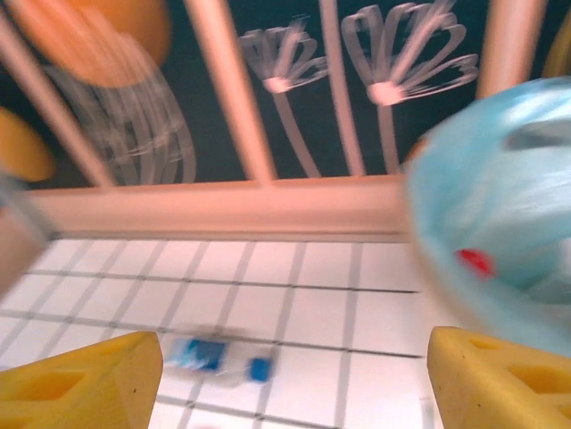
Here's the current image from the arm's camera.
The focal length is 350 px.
Tell me how far into the scene pixel x=314, y=343 sits, measured from the camera. I need it in millimeters. Answer in a sentence. The camera sees pixel x=314, y=343 at a depth of 497 mm.
Pixel x=417, y=340 is how far from the camera (millimeters)? Answer in a sentence. Seen from the camera, pixel x=417, y=340 lies at a depth of 467 mm.
What is the distance between pixel x=120, y=162 and pixel x=314, y=343, measured point to point (millimeters)? Answer in a sentence. The estimated distance from pixel x=314, y=343 to pixel x=120, y=162 is 485 mm.
